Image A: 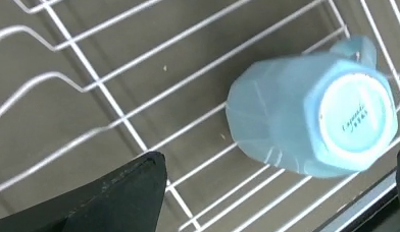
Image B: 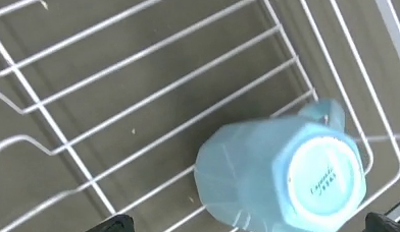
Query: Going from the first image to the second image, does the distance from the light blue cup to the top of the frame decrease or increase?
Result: increase
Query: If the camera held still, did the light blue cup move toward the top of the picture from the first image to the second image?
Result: no
